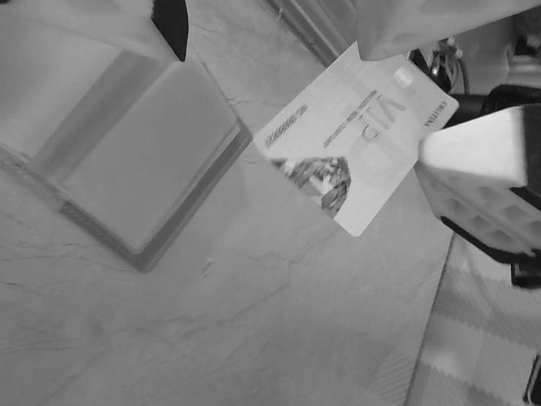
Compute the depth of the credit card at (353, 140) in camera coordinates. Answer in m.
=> 0.157 meters, roughly.
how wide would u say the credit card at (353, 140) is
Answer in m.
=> I'd put it at 0.053 meters.
